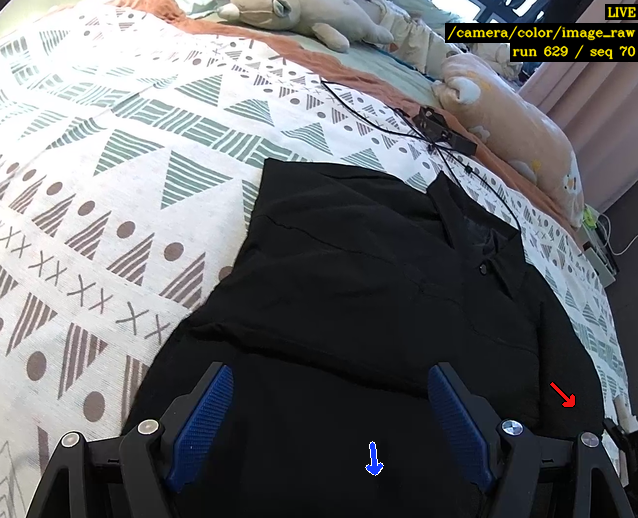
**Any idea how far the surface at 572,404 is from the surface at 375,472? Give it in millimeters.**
275 mm

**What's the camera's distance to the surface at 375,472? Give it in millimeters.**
146 mm

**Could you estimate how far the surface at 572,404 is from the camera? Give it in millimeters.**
224 mm

